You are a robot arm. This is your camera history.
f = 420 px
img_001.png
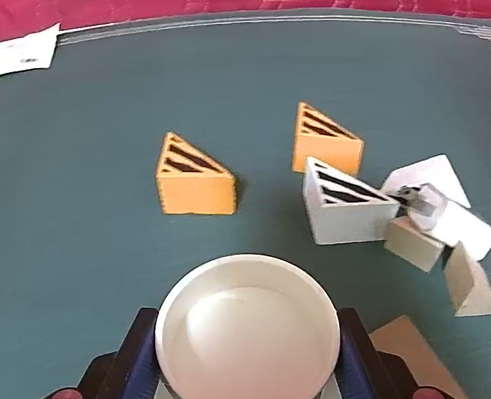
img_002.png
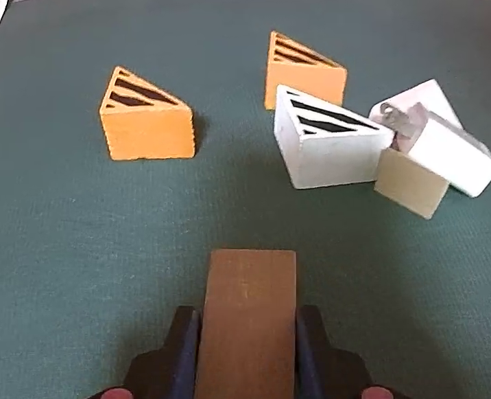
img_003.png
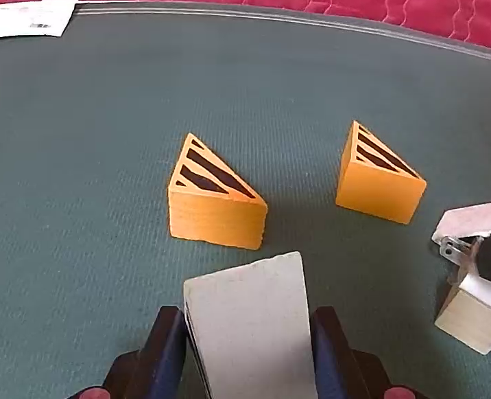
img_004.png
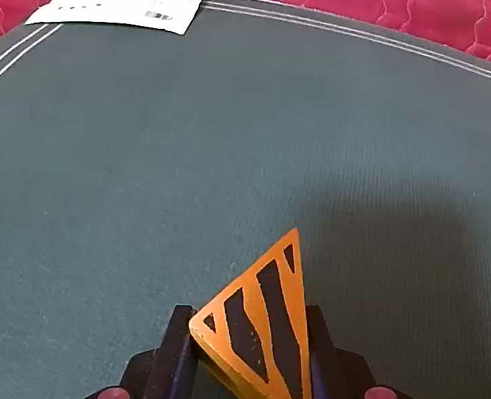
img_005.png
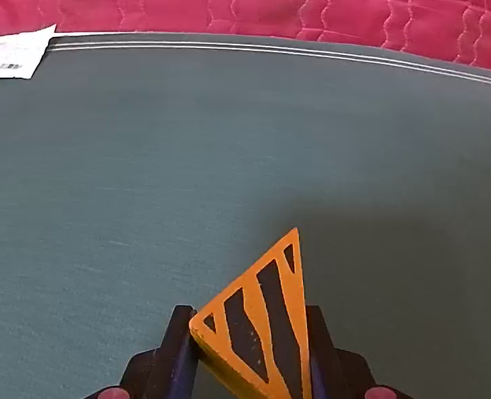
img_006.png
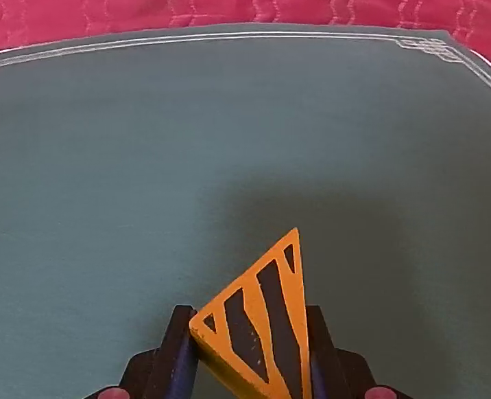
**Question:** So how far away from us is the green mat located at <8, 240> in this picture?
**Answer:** 20.5cm.

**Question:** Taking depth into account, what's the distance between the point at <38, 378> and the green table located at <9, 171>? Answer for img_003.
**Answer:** 12.7cm.

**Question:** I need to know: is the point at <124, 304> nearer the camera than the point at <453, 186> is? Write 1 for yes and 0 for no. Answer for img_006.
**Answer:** 1

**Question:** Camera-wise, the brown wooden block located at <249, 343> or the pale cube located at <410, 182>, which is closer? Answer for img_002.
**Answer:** The brown wooden block.

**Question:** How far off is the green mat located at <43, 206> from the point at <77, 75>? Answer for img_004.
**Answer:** 11.7cm.

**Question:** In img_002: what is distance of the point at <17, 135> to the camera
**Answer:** 21.6cm.

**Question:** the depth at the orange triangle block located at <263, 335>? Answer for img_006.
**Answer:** 9.7cm.

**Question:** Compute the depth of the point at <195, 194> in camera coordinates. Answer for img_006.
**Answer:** 24.2cm.

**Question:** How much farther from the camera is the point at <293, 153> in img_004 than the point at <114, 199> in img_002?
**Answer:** 3.3cm.

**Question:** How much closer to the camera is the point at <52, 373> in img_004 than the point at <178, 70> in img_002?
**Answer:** 13.8cm.

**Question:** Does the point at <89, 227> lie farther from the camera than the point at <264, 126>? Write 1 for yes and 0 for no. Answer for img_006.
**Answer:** 0

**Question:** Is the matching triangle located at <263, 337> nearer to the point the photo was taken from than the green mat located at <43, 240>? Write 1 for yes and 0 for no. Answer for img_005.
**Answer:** 1

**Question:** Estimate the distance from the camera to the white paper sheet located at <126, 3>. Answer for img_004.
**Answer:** 32.7cm.

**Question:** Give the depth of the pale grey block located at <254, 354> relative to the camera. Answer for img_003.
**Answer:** 10.2cm.

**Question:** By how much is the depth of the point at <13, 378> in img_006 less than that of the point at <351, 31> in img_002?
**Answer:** 16.0cm.

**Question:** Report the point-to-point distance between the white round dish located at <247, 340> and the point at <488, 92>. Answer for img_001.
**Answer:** 38.6cm.

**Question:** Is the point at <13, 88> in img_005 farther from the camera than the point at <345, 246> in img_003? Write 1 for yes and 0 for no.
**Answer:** 1

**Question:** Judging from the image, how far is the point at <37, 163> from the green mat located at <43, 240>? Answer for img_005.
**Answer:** 6.9cm.

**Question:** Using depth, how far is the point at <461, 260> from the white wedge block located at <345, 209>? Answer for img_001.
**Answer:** 6.6cm.

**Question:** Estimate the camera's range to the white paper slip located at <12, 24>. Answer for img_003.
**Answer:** 35.9cm.

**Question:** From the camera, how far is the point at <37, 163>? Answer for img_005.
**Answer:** 24.3cm.

